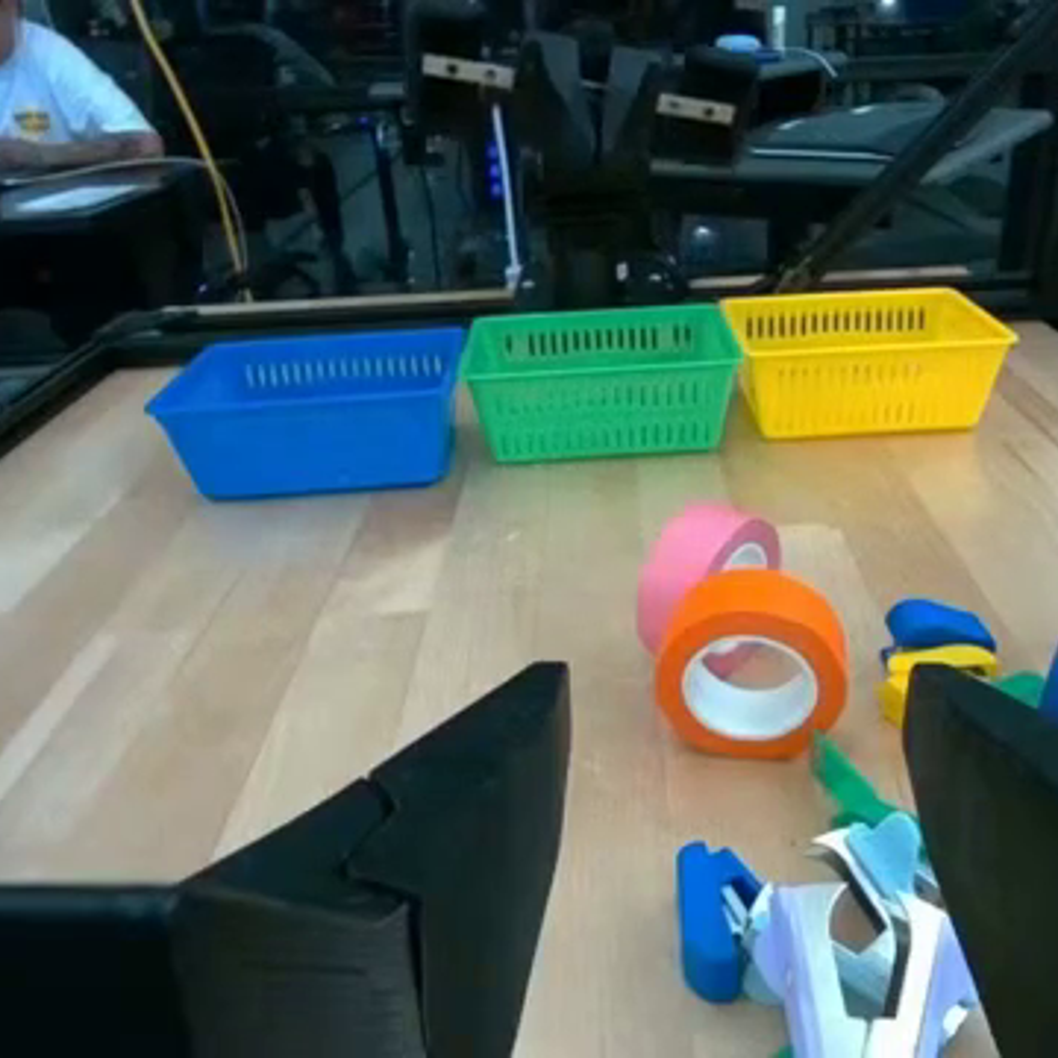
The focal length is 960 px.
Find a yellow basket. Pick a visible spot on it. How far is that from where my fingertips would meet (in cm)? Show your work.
Where the fingertips would meet: pixel (734, 705), depth ≈ 11.0 cm
Yellow basket: pixel (877, 362), depth ≈ 51.7 cm
Forward = object depth − fingertip depth = 51.7 − 11.0 = 40.7 cm
Right of the fingertips ≈ 11.6 cm
Down from the fingertips ≈ -11.5 cm
Distance = √(forward² + right² + down²) = √(40.7² + 11.6² + (-11.5)²) = 43.9 cm
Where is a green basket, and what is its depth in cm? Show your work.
Pixel: (595, 383)
Edge pixels: (472, 391), (733, 377)
Size in pixels = √((733 − 472)² + (391 − 377)²) = 261 px
True size ≈ 13.7 cm
Distance = focal length × true size ÷ size in pixels = 960 × 13.7 ÷ 261 = 50.4 cm
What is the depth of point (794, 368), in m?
0.52
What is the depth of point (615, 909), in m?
0.26
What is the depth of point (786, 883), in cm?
26.9
